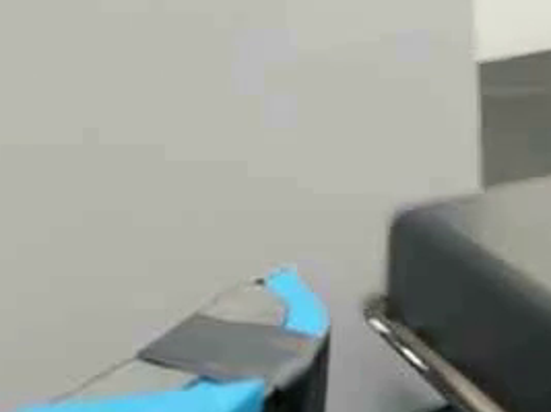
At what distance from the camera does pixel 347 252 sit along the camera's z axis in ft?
1.34

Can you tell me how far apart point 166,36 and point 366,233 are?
0.427ft

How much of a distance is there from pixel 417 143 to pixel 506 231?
7.9 cm

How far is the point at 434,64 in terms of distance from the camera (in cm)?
40.9

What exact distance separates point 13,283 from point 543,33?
1.12 meters

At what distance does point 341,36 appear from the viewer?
0.38 m

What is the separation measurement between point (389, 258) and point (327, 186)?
4.0 centimetres

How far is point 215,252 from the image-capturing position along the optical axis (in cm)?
37.6

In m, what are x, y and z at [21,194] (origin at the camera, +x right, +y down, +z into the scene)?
(-0.094, -0.004, 0.332)

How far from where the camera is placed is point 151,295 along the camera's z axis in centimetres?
36.6

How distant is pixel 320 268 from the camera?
15.89 inches

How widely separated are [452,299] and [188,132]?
116 millimetres

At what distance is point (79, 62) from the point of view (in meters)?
0.33

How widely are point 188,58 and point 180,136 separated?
0.100ft

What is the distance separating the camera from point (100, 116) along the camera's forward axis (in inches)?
13.31

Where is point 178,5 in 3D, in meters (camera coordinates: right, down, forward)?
(-0.036, -0.076, 0.342)

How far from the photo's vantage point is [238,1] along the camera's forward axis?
354mm

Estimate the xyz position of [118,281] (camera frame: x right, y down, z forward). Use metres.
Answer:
(-0.062, 0.030, 0.358)
